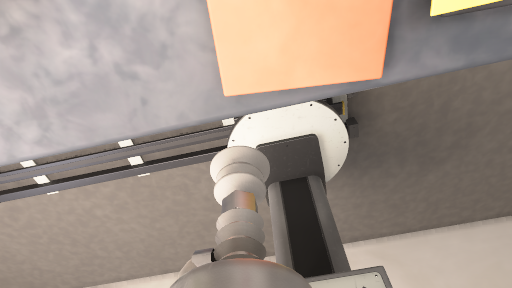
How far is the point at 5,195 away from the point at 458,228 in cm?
237.2

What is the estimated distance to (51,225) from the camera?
62.26 inches

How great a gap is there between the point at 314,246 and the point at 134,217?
108.1cm

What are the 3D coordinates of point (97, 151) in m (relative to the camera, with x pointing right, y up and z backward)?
(-0.703, -0.033, -1.323)

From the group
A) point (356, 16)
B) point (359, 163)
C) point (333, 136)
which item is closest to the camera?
point (356, 16)

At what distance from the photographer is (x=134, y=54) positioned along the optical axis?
0.896 feet

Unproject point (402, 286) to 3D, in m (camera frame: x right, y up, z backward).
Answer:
(0.751, -0.731, -1.529)

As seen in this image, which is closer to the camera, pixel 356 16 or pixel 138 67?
pixel 356 16

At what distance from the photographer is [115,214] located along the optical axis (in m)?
1.556

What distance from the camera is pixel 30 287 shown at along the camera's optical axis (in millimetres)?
1900

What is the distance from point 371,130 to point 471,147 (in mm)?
517

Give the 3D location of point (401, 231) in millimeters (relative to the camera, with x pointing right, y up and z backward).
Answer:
(854, -513, -1750)

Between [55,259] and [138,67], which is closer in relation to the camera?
[138,67]

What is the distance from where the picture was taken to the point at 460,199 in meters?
1.615

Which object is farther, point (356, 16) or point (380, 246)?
point (380, 246)

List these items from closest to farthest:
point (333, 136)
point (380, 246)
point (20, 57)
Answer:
point (20, 57) < point (333, 136) < point (380, 246)

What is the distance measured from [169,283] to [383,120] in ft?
5.045

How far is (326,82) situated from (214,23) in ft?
0.372

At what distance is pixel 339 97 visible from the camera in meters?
1.212

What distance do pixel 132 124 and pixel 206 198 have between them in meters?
1.248

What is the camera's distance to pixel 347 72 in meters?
0.274

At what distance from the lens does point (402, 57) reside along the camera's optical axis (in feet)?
0.940

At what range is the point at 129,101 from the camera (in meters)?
0.300
